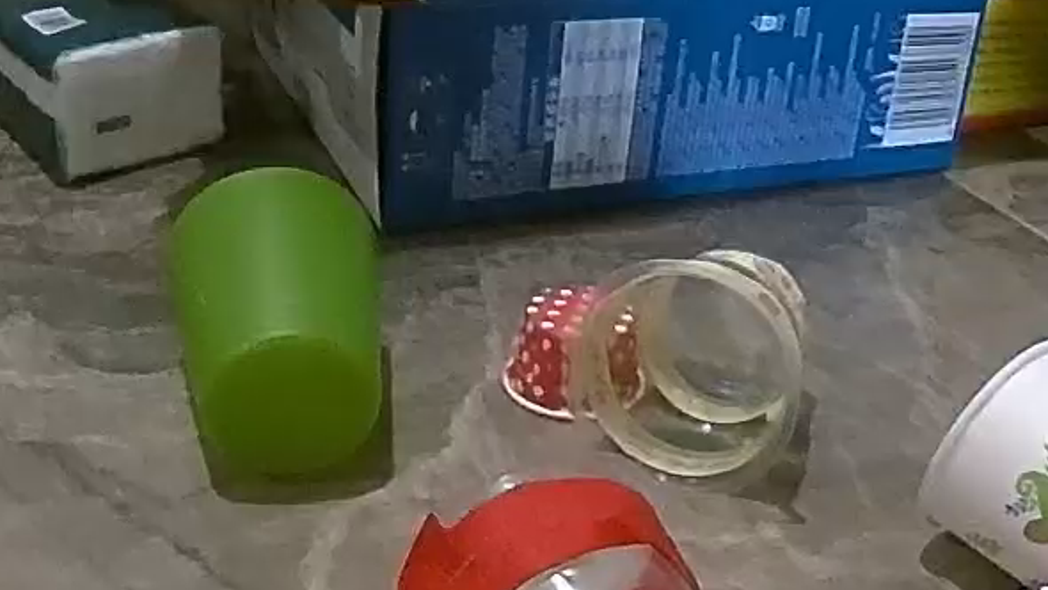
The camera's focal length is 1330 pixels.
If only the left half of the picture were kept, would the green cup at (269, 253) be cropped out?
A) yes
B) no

B

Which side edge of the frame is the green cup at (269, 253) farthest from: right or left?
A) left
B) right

B

